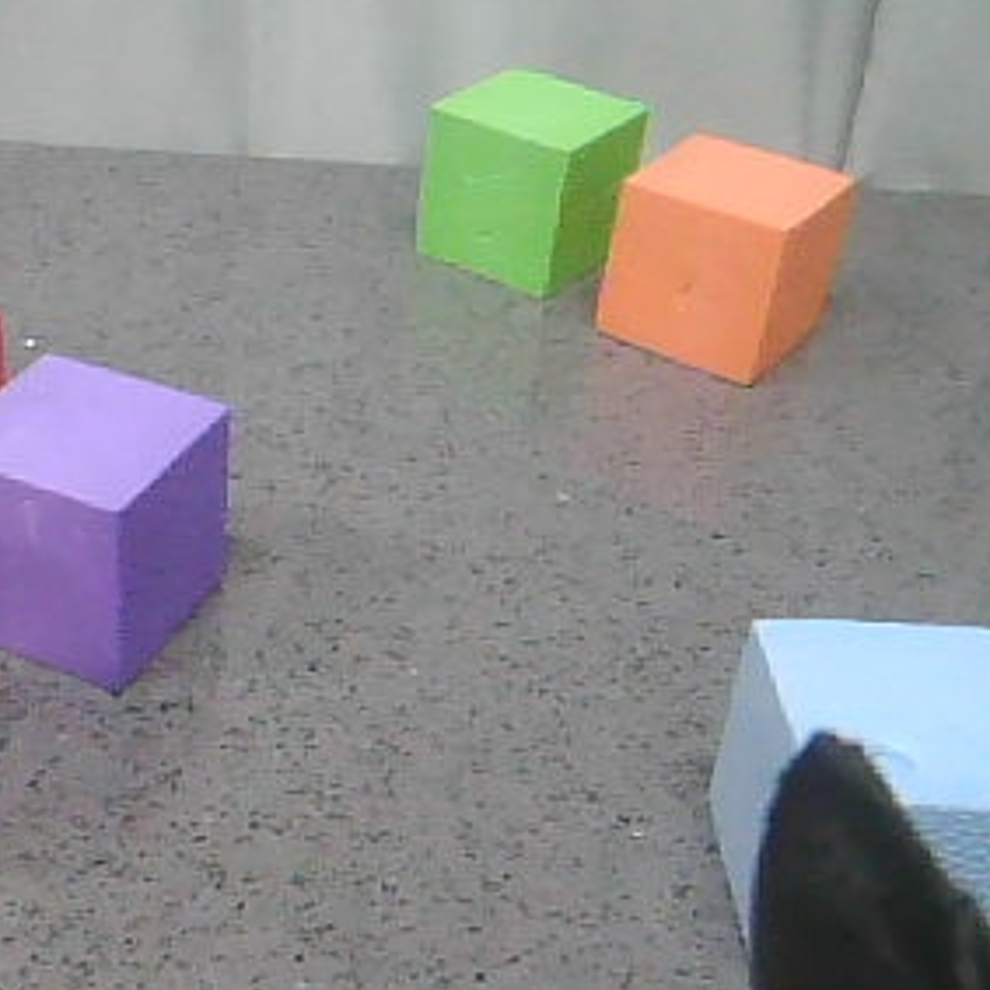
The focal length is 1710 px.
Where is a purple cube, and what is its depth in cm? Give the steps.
Position in the image: (82, 481)
Edge pixels: (27, 654), (120, 376)
Apparent size = sqrt((120 - 27)^2 + (654 - 376)^2) = 293 px
True size ≈ 8.1 cm
Depth = focal length * true size / apparent size = 1710 * 8.1 / 293 = 47.3 cm
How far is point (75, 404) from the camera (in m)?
0.465
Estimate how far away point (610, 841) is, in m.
0.423
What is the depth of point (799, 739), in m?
0.367
